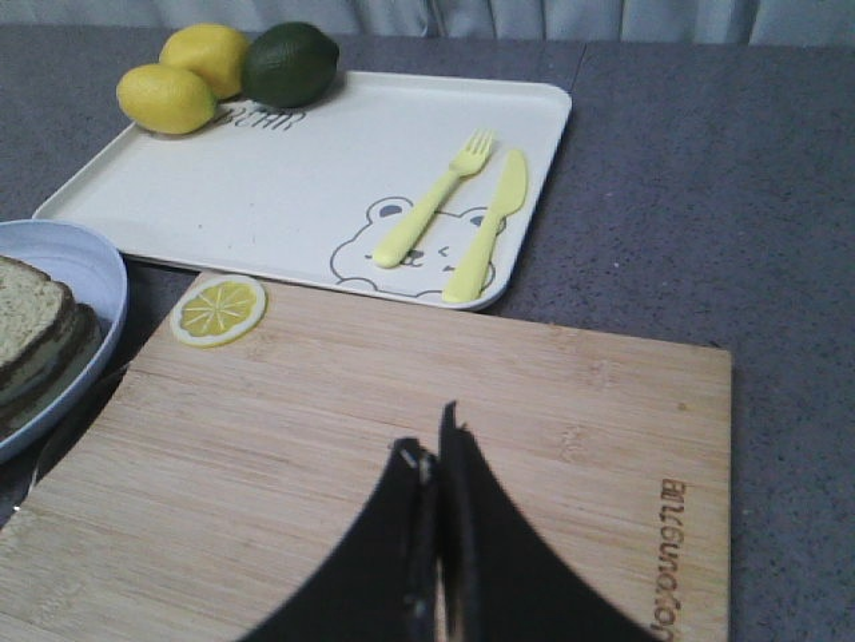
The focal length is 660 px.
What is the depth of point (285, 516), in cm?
31.2
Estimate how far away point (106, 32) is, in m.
0.781
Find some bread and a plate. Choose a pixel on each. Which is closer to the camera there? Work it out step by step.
Bread: at (48, 331), depth ≈ 36.8 cm
Plate: at (289, 197), depth ≈ 51.1 cm
Depths: 36.8 < 51.1
Closer: bread
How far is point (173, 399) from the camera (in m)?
0.370
